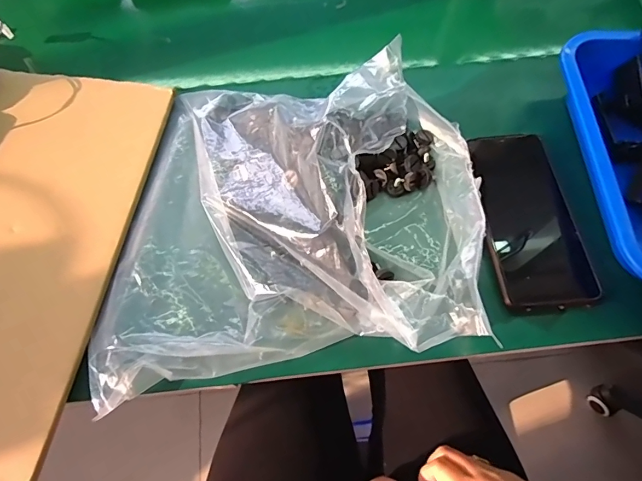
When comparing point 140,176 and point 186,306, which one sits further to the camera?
point 140,176

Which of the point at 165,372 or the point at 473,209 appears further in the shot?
the point at 473,209

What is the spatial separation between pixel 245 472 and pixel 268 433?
0.175ft

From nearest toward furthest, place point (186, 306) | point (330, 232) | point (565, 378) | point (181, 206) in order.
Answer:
point (330, 232) → point (186, 306) → point (181, 206) → point (565, 378)

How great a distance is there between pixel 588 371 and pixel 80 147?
1.188 metres

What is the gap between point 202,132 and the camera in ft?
1.222

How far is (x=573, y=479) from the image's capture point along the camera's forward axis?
0.979 m

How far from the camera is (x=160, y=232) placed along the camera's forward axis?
0.348 metres

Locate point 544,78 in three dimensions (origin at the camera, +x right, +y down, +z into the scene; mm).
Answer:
(222, -162, 437)

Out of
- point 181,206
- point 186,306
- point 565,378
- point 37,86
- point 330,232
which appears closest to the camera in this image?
point 330,232

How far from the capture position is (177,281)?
0.330m

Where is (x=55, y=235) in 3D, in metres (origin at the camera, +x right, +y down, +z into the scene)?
(-0.223, -0.004, 0.340)

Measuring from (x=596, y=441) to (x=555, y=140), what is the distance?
91.7 centimetres

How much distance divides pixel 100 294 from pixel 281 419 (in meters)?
0.302

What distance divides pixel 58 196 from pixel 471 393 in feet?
1.660

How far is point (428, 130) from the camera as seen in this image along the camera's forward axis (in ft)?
1.327

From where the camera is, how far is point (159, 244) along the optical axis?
343 mm

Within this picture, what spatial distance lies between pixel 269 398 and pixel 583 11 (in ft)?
2.668

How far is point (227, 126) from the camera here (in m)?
0.374

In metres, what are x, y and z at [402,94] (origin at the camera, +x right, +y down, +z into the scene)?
(0.062, -0.113, 0.330)

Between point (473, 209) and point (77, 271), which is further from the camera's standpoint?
point (473, 209)

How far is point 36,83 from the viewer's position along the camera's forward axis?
408mm

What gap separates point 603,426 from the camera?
3.349 ft
